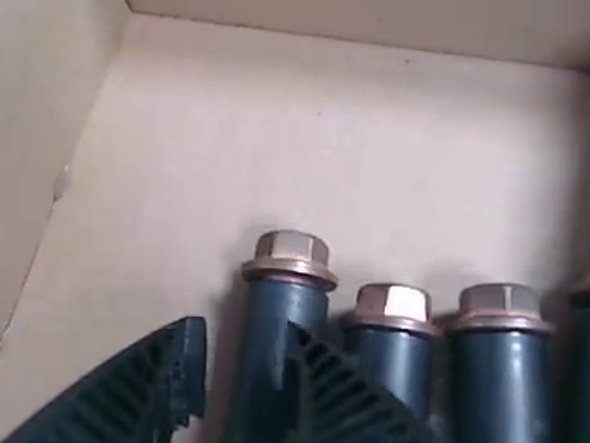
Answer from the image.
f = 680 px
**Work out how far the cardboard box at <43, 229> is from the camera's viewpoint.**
16.8 centimetres

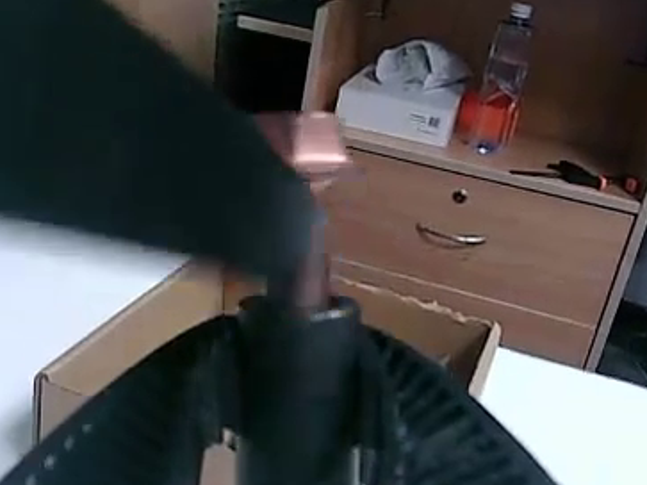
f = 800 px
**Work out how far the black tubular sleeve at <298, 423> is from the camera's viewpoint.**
12.5 centimetres

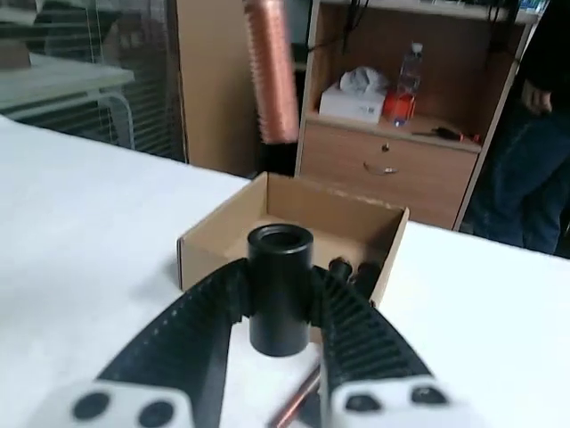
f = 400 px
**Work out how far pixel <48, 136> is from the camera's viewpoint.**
57.8 centimetres

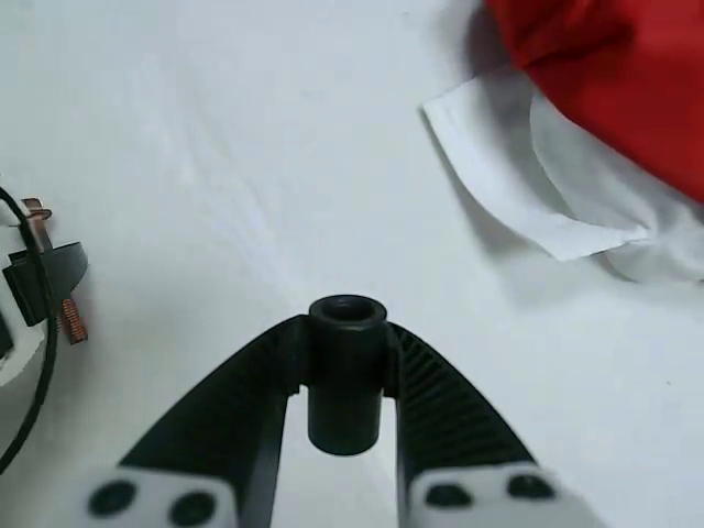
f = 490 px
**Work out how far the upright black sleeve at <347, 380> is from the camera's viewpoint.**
12.6 centimetres

